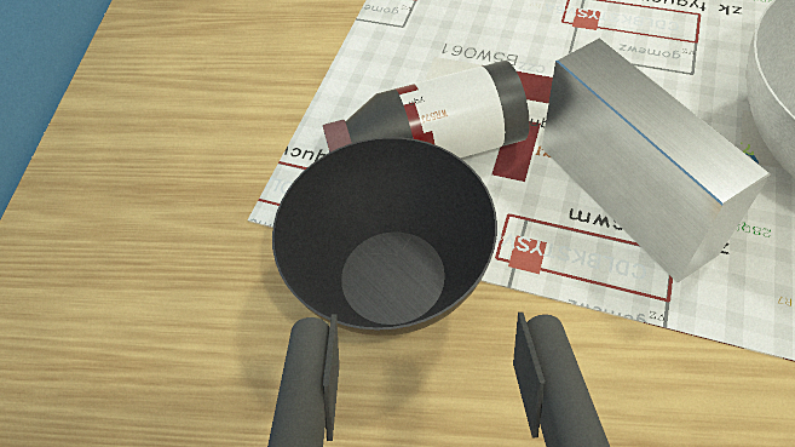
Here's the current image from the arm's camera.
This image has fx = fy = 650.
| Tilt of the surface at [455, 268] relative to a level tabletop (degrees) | 57° |
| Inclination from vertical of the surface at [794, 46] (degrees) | 31° |
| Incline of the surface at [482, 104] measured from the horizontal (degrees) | 35° |
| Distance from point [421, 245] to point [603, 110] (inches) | 4.7 inches |
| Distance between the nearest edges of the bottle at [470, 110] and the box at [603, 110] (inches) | 0.4 inches |
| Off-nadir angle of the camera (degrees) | 33° |
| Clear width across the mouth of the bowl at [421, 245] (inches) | 4.1 inches |
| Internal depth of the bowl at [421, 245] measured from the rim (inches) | 2.1 inches |
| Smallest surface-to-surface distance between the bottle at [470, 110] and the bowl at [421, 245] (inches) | 0.5 inches |
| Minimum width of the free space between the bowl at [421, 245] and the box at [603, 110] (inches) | 2.7 inches |
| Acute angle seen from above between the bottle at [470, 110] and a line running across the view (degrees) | 16° |
